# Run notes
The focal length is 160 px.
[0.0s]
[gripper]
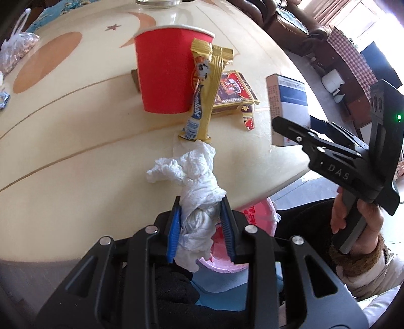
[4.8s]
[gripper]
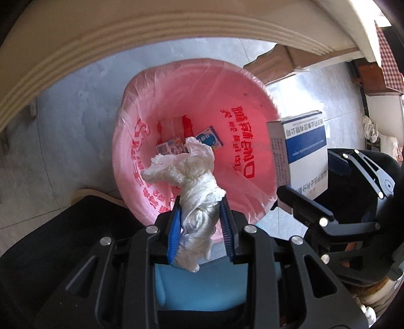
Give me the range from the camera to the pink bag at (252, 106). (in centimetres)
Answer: 24.0 cm
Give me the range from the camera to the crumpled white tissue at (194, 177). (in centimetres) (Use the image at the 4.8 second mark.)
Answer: 11.3 cm
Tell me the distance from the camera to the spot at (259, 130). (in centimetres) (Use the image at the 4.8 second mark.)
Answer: 26.7 cm
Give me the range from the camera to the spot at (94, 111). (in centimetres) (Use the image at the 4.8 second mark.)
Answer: 34.9 cm
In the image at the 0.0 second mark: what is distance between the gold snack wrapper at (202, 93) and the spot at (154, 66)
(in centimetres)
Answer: 5.1 cm
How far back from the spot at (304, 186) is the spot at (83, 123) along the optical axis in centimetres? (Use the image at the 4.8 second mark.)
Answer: 22.8 cm
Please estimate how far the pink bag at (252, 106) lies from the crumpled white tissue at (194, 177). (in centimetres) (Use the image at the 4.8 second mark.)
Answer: 19.0 cm
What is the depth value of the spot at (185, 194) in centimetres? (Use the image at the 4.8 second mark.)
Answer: 10.5 cm
